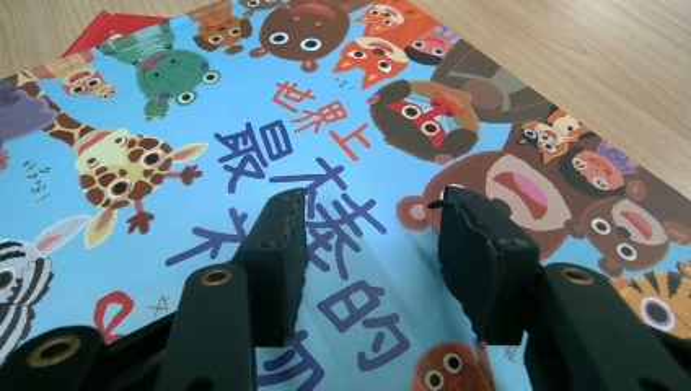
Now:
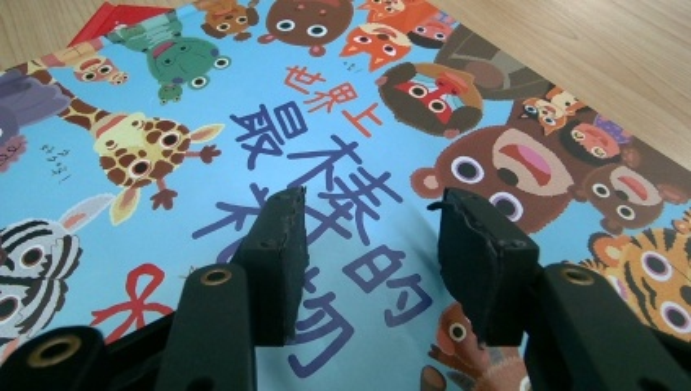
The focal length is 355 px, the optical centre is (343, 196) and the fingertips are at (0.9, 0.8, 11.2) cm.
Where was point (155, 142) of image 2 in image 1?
[137, 161]
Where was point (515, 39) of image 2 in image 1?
[521, 55]
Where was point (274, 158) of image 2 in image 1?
[256, 181]
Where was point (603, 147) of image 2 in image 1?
[606, 178]
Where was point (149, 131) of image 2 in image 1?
[131, 148]
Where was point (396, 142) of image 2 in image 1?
[385, 167]
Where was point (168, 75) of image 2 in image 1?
[156, 90]
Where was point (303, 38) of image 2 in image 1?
[296, 52]
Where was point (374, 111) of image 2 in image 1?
[363, 132]
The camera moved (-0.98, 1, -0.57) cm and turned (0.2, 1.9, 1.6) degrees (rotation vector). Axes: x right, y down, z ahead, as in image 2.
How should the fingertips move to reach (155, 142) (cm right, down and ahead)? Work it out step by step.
In image 1: (137, 161)
Lens distortion: small
Corrected for the turn = (137, 161) rotated by (-0.2, -1.9, -1.6) degrees = (120, 168)
Shift in x = 120 - 155 = -35 px
Pixels from centre = 120 - 343 = -223 px
Depth = (focal length · move right - pixels from centre · move ahead) / shift = (355 · (-0.98) - (-223) · (-0.57)) / (-35) = (-347.9 - 127.11) / (-35) = -475.01 / (-35) = 13.6 cm
Right of the camera = (x - centre x) · depth / focal length = (155 - 343) · 13.6 / 355 = -7.2 cm
Down from the camera = (y - centre y) · depth / focal length = (142 - 196) · 13.6 / 355 = -2.1 cm
Offset = (right, down, depth) - fingertips = (-7.2, -2.1, 13.6) - (0.9, 0.8, 11.2) = (-8.1, -2.9, 2.4) cm
Would closing now pinch that exact spot? no
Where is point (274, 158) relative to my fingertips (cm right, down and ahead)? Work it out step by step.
In image 1: (256, 181)
Lens distortion: small
Corrected for the turn = (256, 181) rotated by (-0.2, -1.9, -1.6) degrees = (243, 185)
Shift in x = 243 - 274 = -31 px
Pixels from centre = 243 - 343 = -100 px
Depth = (focal length · move right - pixels from centre · move ahead) / shift = (355 · (-0.98) - (-100) · (-0.57)) / (-31) = (-347.9 - 57) / (-31) = -404.9 / (-31) = 13.1 cm
Right of the camera = (x - centre x) · depth / focal length = (274 - 343) · 13.1 / 355 = -2.5 cm
Down from the camera = (y - centre y) · depth / focal length = (158 - 196) · 13.1 / 355 = -1.4 cm
Offset = (right, down, depth) - fingertips = (-2.5, -1.4, 13.1) - (0.9, 0.8, 11.2) = (-3.4, -2.2, 1.9) cm
Would closing now pinch that exact spot? no
